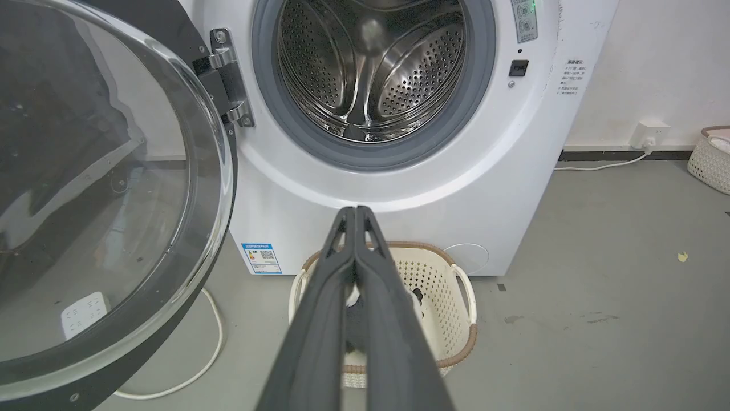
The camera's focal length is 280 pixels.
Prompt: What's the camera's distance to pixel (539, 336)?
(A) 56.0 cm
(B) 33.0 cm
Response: A

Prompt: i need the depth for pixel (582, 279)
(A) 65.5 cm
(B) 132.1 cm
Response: A

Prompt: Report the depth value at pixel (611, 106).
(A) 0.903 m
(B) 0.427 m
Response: A

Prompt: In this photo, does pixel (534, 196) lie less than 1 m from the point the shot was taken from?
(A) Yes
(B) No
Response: A

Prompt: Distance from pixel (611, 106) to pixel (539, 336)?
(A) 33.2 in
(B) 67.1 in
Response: A

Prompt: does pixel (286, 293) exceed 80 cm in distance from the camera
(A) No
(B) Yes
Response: A

